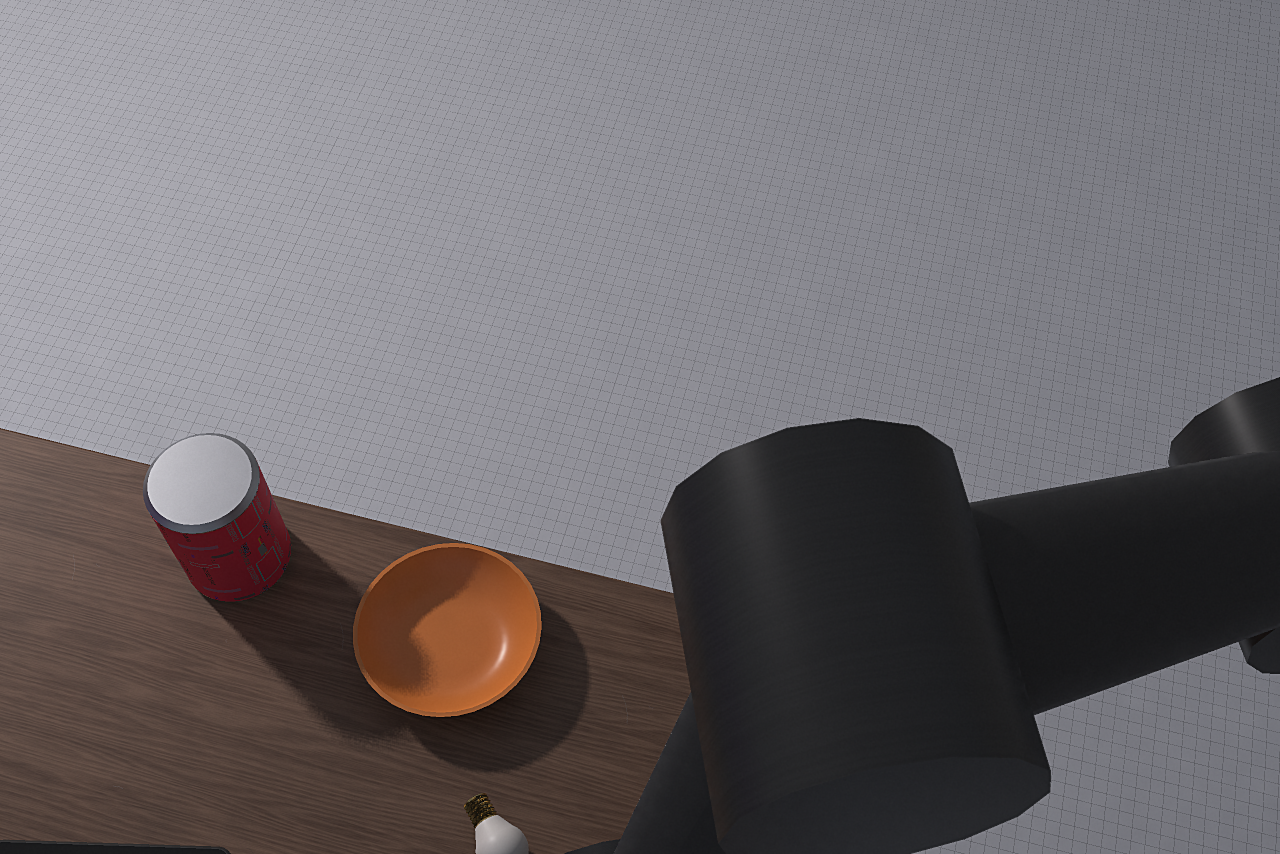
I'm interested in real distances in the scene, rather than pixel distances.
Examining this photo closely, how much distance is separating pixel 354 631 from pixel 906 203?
150.5 centimetres

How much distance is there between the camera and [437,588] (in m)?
1.012

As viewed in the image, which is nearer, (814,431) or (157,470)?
(814,431)

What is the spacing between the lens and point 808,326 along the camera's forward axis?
2.144m

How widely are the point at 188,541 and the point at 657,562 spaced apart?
1.062 meters

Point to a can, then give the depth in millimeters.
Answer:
(218,516), 925 millimeters

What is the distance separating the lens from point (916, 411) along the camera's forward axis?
2.067 meters

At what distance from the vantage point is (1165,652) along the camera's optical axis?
20.95 inches

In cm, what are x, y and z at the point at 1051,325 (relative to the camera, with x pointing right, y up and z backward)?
(60.1, 14.8, -214.5)

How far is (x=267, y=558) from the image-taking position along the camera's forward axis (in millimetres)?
989

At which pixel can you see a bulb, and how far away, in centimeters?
(493, 829), 90.3 centimeters

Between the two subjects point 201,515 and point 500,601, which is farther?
point 500,601

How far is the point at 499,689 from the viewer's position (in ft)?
3.151

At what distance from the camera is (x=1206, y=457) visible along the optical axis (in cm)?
68.2

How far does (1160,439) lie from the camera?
2043 millimetres

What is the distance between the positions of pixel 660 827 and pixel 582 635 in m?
0.443

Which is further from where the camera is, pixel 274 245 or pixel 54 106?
pixel 54 106

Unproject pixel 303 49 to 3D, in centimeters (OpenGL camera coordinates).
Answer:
(-55.8, 62.6, -243.8)

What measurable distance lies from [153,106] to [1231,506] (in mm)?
2139
